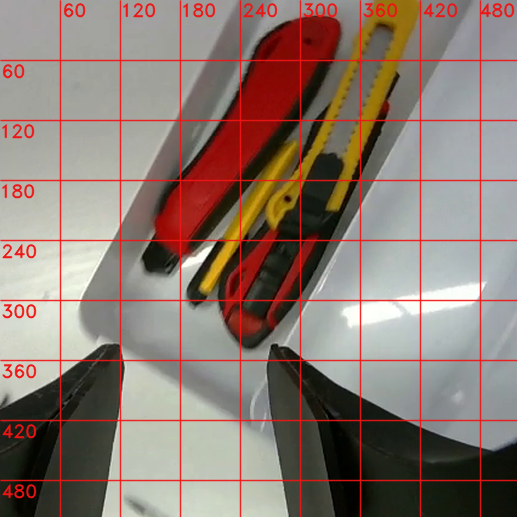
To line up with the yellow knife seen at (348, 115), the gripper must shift right.
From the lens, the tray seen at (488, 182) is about 0.233m away.
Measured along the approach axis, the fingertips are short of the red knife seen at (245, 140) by 0.137m.
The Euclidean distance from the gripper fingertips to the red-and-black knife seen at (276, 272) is 0.106m.
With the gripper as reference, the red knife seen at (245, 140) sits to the right.
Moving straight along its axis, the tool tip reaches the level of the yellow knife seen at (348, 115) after 0.133m.
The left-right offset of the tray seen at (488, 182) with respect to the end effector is 0.145m to the right.
